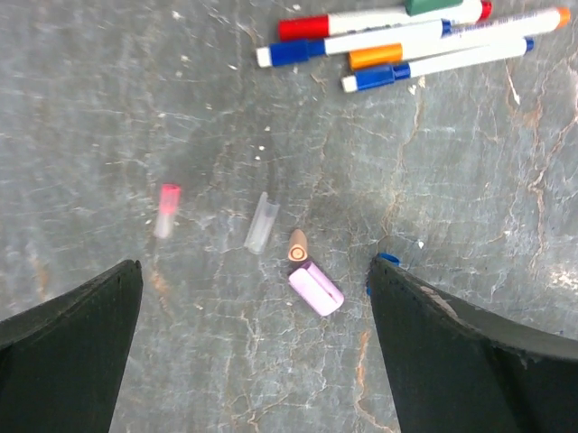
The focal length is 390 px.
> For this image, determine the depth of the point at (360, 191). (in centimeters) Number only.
27.5
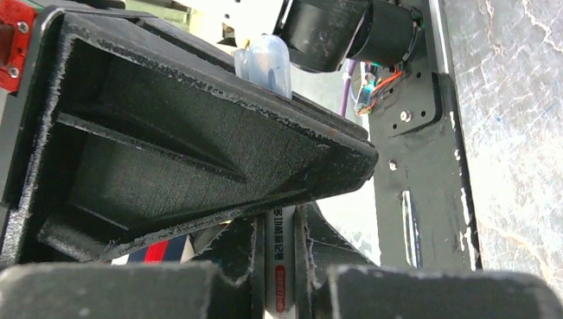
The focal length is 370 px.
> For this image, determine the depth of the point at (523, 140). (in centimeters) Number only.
26.9
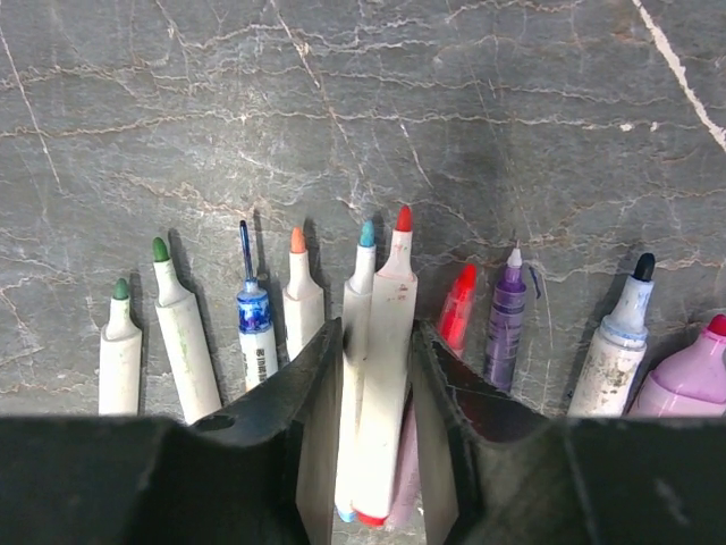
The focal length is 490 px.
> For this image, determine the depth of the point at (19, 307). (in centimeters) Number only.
17.5
